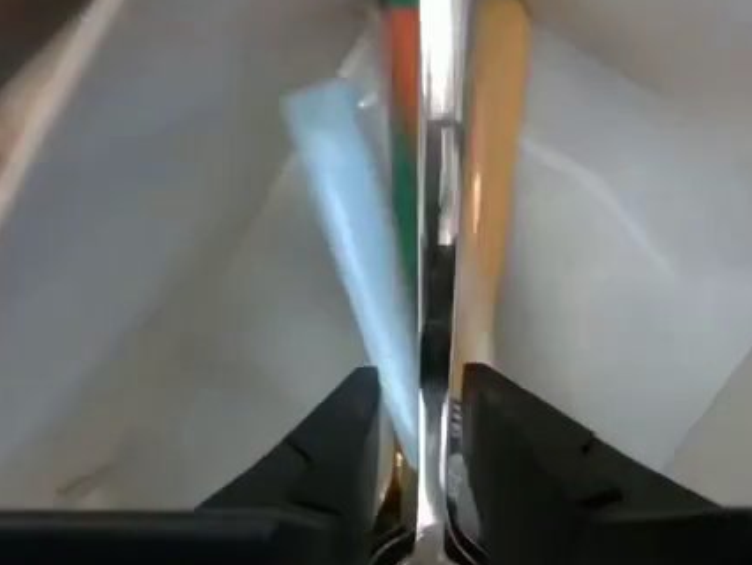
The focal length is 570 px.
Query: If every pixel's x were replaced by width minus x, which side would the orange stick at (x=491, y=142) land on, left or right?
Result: left
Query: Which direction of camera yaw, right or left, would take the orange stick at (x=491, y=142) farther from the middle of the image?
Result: left
